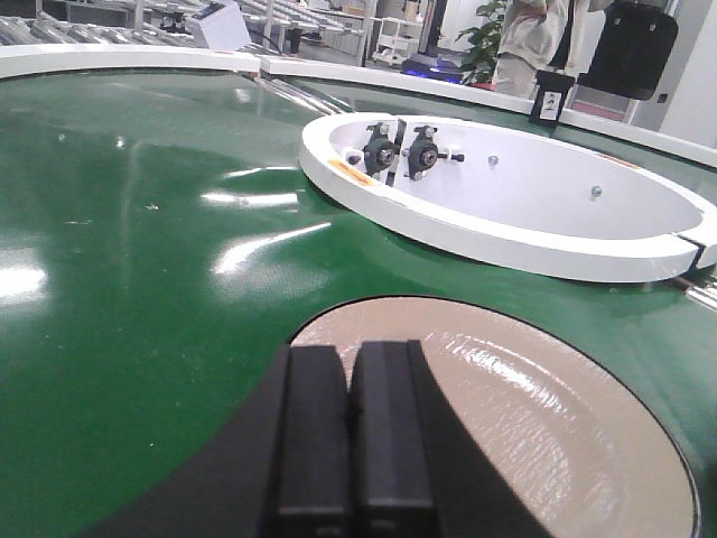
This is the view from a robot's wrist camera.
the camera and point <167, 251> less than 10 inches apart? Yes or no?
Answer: no
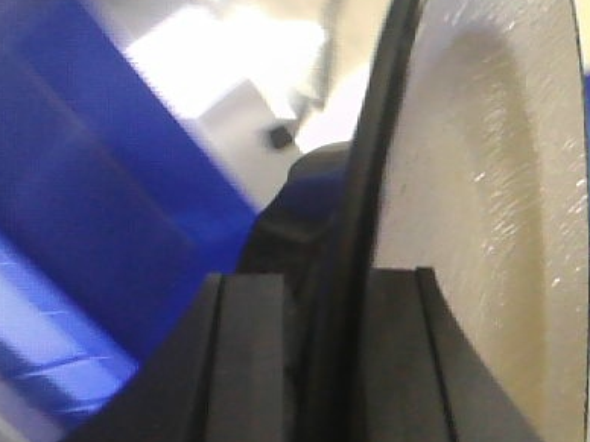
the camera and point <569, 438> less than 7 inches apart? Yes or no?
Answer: no
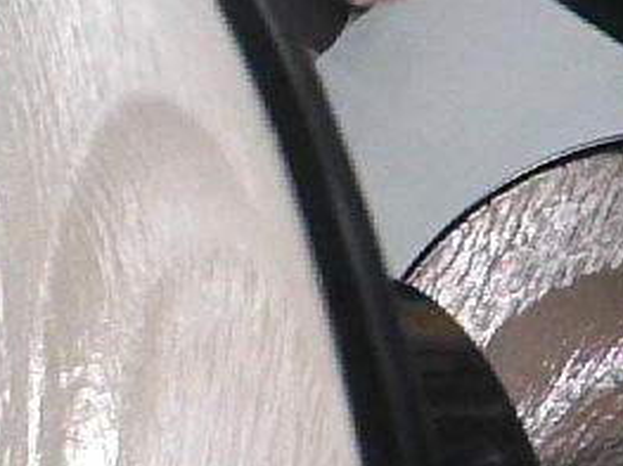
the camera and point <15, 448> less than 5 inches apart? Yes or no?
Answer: no
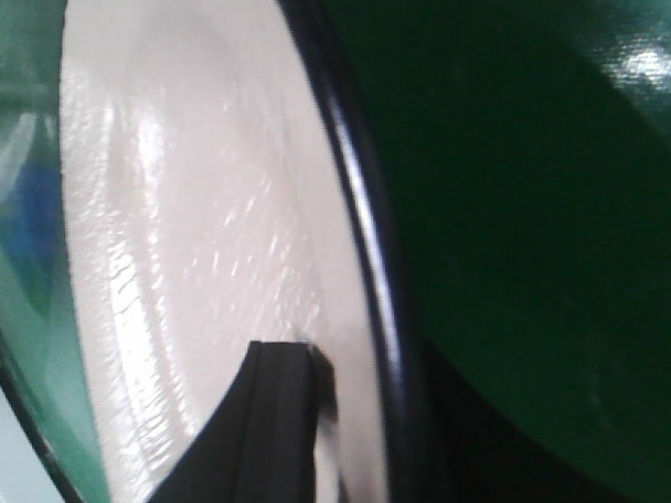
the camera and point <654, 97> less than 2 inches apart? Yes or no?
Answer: no
